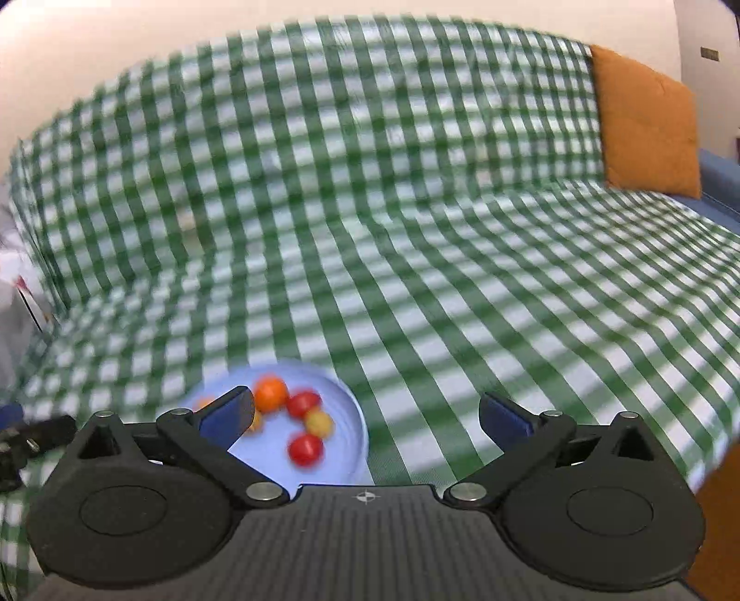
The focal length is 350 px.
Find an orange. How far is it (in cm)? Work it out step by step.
Pixel: (271, 395)
Edge pixels: (265, 375), (275, 410)
Apparent size = sqrt((275 - 265)**2 + (410 - 375)**2) = 36 px
True size ~ 3.5 cm
Distance = focal length * true size / apparent size = 350 * 3.5 / 36 = 34.0 cm
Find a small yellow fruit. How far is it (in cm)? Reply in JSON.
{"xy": [317, 422], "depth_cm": 29.0}
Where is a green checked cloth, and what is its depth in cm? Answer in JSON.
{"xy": [384, 203], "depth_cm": 66.8}
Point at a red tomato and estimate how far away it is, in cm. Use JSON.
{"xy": [306, 447], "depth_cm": 26.6}
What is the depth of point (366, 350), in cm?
39.3
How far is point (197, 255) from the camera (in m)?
0.611
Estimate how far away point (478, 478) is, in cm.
6.1
